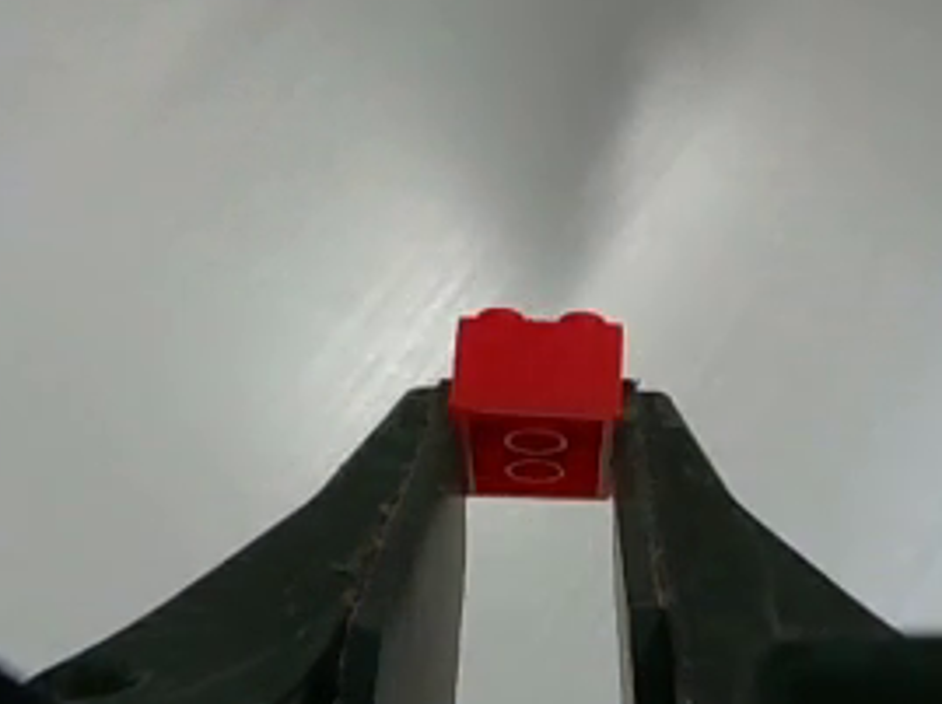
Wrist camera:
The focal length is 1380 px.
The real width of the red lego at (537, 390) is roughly 0.7 inches.
